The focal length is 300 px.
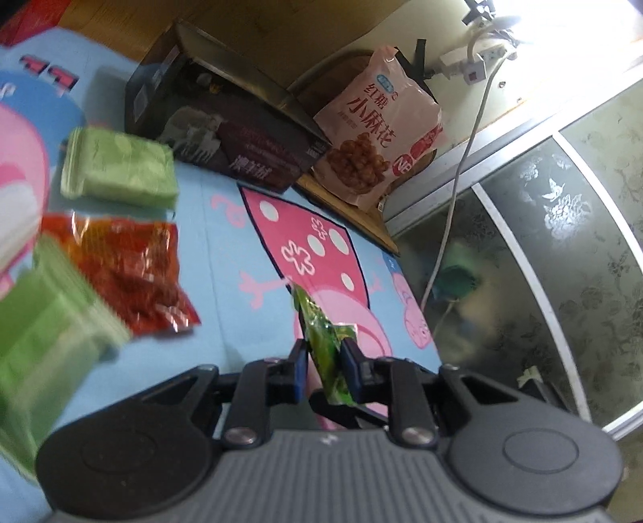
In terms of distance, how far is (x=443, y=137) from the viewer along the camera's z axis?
1.642 feet

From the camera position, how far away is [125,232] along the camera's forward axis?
0.137m

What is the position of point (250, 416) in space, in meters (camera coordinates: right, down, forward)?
(-0.019, 0.034, 0.066)

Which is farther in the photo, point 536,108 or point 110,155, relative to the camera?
point 536,108

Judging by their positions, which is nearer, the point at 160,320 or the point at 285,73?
the point at 160,320

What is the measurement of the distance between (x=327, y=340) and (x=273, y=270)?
125mm

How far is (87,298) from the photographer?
3.81 inches

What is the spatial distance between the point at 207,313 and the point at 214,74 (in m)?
0.168

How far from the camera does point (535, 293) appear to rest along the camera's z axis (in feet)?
1.753

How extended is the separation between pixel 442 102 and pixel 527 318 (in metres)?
0.486

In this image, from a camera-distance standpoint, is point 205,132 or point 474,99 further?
point 474,99

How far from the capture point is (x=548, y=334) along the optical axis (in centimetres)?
50.2

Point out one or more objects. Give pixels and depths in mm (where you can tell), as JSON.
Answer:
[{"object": "glass door", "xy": [543, 262]}, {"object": "green snack packet", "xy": [322, 342], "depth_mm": 141}, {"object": "blue cartoon bedsheet", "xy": [225, 258], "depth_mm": 213}, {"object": "red snack packet", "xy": [129, 274], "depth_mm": 127}]

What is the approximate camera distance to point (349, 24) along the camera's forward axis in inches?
11.83

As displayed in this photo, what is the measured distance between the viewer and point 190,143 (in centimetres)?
21.1

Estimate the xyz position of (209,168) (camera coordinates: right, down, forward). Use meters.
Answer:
(-0.111, -0.099, 0.248)

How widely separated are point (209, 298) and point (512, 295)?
2.017 feet

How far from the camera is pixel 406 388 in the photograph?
0.080 meters
